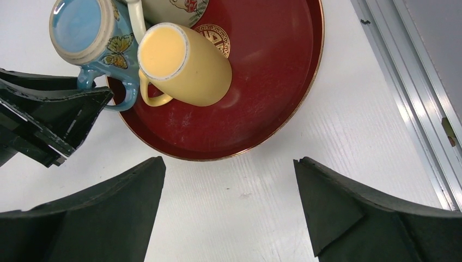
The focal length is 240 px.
how far left or right do the fingers have to go to be in line with the yellow mug
Measure in mm. Format: JSON Positive means left. -> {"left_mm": 41}
How far are the fingers' ends from the red tray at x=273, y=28 (mm)? Format: JSON -> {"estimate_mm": 218}
How far does the arm still need to advance before the fingertips are even with the yellow mug (mm)? Format: JSON -> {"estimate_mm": 105}
